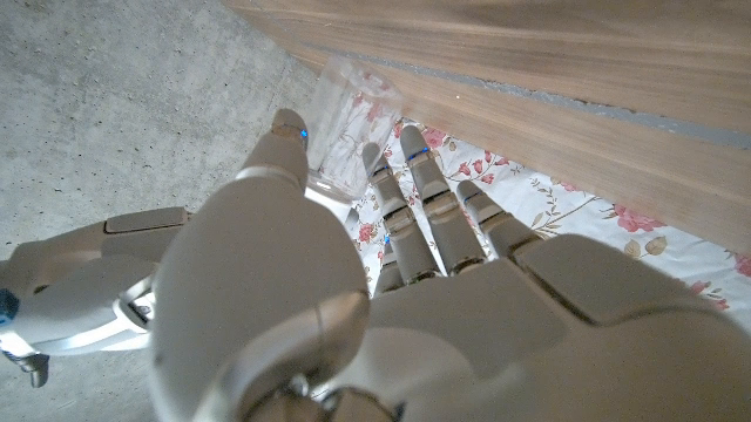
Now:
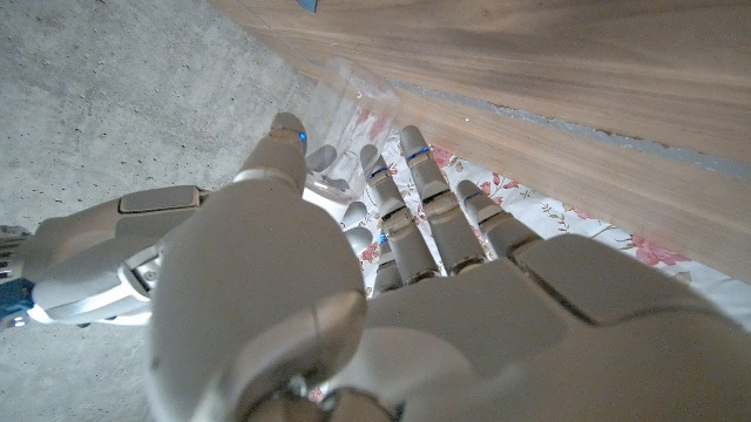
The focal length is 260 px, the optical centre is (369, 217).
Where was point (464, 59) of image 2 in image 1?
[452, 35]
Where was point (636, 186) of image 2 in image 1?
[614, 154]
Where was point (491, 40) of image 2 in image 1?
[476, 16]
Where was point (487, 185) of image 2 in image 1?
[479, 163]
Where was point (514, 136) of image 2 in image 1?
[503, 111]
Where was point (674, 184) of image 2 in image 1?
[645, 149]
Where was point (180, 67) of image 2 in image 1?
[171, 52]
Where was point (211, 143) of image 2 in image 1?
[207, 129]
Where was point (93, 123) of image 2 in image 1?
[88, 111]
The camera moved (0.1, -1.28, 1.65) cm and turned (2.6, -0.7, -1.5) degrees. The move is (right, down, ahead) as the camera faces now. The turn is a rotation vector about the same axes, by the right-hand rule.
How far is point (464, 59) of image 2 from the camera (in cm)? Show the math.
Match in image 1: (452, 35)
Lens distortion: small, but non-square pixels can throw off triangulation
Depth by eye: about 20.7 cm
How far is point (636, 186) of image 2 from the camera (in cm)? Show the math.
Match in image 1: (614, 154)
Lens distortion: small
Corrected for the turn = (614, 154) rotated by (-2.6, 0.7, 1.5) degrees = (619, 172)
Parallax in x = 619 - 636 = -17 px
Pixels from centre = 619 - 369 = 250 px
Depth = (focal length * move right - pixels from centre * move ahead) / parallax = (260 * 0.1 - 250 * 1.65) / (-17) = (26 - 412.5) / (-17) = -386.5 / (-17) = 22.7 cm
